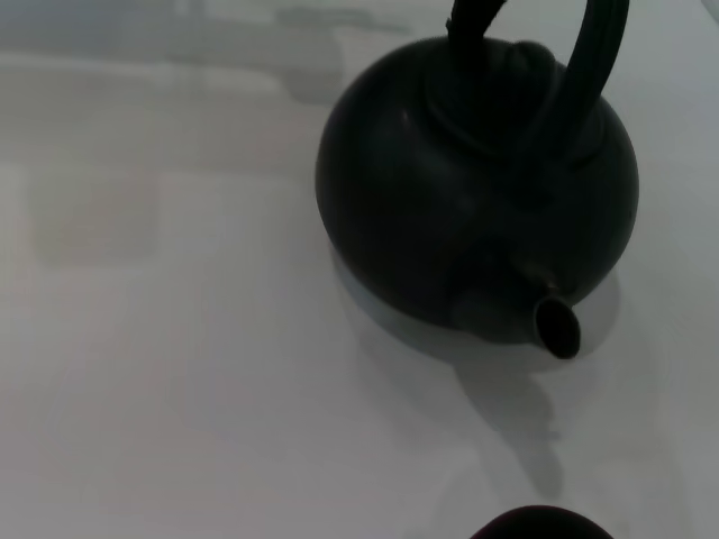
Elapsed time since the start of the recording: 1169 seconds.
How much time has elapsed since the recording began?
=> 1169 seconds
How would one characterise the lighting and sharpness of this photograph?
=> Dim and somewhat soft
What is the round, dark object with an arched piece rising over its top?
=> It is a teapot.
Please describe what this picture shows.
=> A black teapot with an overhead handle stands on a pale, slightly reflective surface, with part of another dark, rounded object visible at the bottom edge.
Report the depth value at the teapot @ (479, 185).
=> 9.3 inches
Need depth of the handle @ (594, 55) from the camera.
=> 8.2 inches
